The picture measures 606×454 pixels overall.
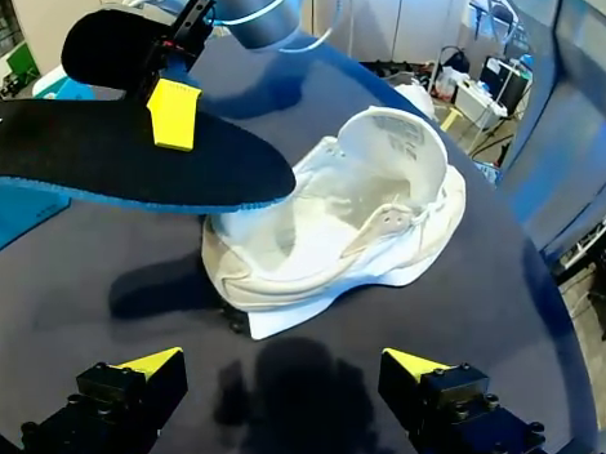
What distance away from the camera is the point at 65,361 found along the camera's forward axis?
0.635 ft

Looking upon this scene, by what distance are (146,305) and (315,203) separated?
202 millimetres

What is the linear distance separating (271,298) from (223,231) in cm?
5.8

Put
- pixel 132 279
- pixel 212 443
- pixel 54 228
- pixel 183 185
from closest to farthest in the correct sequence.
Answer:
pixel 183 185
pixel 212 443
pixel 132 279
pixel 54 228

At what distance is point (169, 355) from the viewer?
0.082 metres

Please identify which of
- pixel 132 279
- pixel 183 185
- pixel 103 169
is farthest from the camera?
pixel 132 279

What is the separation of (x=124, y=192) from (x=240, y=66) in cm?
61.4

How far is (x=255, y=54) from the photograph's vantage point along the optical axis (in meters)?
0.611

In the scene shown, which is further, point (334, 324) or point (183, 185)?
point (334, 324)

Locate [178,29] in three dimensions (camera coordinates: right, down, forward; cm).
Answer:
(-8.1, -14.0, 13.7)

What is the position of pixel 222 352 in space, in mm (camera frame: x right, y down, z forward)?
(-72, 114, 221)

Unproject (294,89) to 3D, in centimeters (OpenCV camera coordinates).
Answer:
(-1.2, -26.7, 48.1)

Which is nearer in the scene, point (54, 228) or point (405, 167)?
point (405, 167)

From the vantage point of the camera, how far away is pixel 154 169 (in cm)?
10.2

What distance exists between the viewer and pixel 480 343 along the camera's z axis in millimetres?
222

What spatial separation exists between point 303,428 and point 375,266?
5.94 inches

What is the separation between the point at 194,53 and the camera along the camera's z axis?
0.159 meters

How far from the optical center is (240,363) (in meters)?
0.216

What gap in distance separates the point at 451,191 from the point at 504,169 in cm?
59.5

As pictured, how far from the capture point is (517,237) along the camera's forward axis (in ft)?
0.976

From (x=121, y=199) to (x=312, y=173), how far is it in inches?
6.25

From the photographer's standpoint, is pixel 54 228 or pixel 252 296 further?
pixel 54 228

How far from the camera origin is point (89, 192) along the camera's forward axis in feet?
0.241
